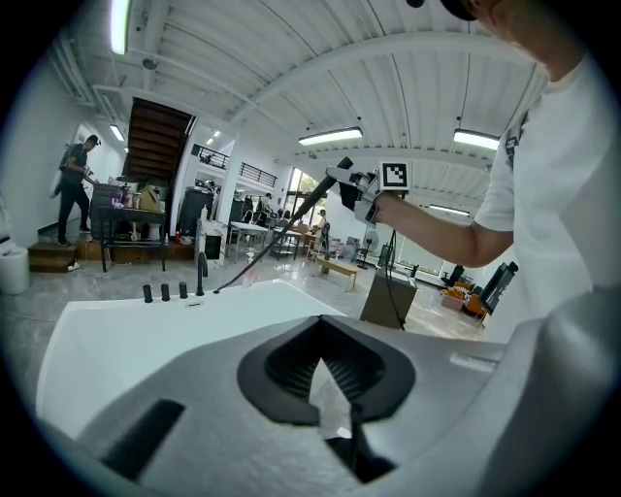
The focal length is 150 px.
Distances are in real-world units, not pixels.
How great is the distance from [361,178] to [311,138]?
254.6cm

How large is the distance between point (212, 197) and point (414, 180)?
188.09 inches

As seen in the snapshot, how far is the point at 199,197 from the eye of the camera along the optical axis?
7.659 feet

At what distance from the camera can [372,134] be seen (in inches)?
82.73

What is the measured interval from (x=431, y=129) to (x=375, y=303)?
256.4 cm

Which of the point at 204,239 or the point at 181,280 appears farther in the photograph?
the point at 204,239

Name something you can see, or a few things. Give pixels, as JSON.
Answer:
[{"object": "tub", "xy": [116, 340]}]

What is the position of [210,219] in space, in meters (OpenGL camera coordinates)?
(-2.041, 0.520, -2.465)

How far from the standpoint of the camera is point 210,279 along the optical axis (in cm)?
195.2

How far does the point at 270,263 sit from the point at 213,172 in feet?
22.73

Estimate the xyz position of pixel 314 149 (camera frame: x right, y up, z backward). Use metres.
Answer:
(-0.015, 2.355, -3.153)

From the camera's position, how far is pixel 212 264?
2.30 m

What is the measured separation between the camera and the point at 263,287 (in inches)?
42.95

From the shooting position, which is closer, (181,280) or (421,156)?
(181,280)

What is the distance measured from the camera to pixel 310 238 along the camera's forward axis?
466.7 cm

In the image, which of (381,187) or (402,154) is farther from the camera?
(402,154)

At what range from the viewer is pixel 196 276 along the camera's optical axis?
1.88 metres

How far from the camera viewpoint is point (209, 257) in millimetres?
2226
